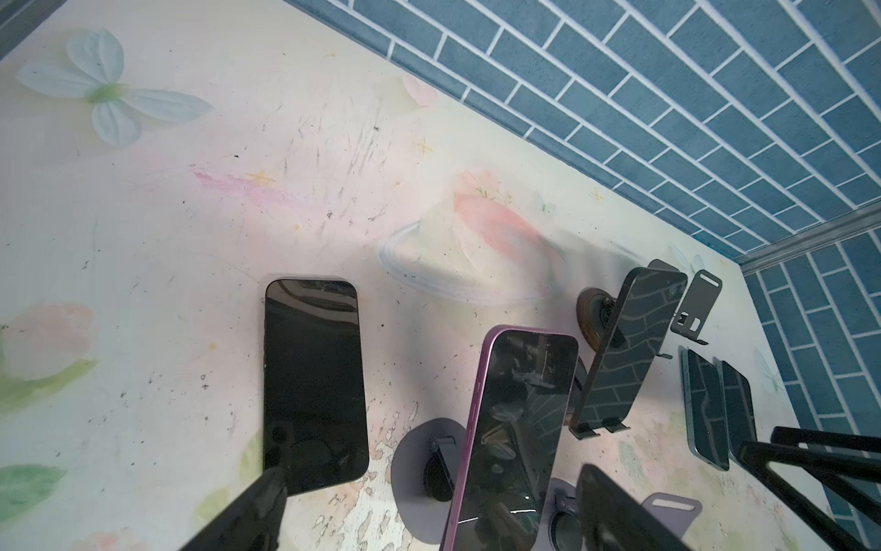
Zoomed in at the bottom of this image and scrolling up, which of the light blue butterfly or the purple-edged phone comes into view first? the purple-edged phone
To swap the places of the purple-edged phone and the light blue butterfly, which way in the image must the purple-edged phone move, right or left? left
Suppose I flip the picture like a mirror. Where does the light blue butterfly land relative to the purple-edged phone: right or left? right
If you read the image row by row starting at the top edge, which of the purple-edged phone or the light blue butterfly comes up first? the light blue butterfly
